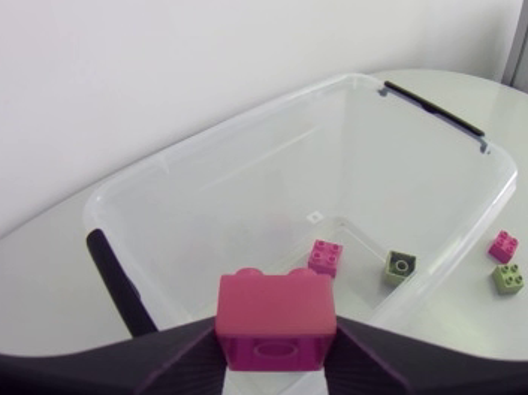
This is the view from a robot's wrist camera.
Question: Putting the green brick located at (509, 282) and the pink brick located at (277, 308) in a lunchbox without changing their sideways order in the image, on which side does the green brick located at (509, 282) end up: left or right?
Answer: right

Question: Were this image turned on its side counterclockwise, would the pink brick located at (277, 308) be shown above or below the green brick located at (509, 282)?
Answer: below

